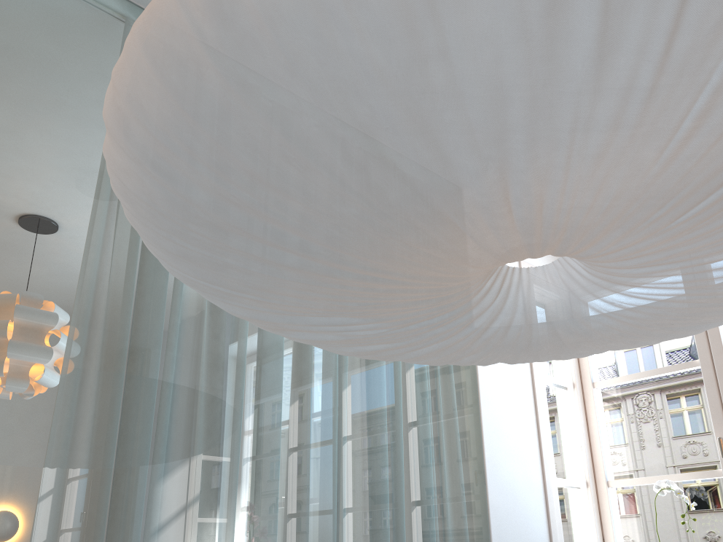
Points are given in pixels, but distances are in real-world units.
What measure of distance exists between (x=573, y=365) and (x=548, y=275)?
8.30 ft

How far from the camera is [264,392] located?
2080 millimetres

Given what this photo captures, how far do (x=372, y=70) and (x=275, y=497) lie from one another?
1.60 meters

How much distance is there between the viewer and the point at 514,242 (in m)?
0.93

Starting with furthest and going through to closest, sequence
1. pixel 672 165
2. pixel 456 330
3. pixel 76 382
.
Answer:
pixel 76 382 → pixel 456 330 → pixel 672 165

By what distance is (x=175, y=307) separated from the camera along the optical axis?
196 centimetres

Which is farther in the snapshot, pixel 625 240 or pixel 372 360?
pixel 372 360

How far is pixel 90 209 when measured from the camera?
188 centimetres

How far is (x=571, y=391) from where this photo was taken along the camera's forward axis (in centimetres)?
2061

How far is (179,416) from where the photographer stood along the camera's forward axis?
1850 mm

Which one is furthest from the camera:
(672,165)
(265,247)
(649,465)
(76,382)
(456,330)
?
(649,465)

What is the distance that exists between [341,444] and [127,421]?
777 mm

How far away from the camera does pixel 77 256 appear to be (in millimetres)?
1805

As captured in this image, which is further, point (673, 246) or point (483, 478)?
point (483, 478)

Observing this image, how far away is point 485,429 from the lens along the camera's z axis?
282cm

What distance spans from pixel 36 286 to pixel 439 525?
65.4 inches

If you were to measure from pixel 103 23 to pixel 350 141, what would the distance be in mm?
1704

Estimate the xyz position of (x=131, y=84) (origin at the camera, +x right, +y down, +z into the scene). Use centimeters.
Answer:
(-29, -23, 84)

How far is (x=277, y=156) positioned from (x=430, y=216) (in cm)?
22

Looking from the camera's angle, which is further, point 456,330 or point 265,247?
point 456,330

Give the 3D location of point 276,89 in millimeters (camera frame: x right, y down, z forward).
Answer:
(-96, -203, 745)

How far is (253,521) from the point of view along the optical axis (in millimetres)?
1897

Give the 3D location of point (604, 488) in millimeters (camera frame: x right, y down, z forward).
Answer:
(1266, 1131, 3274)
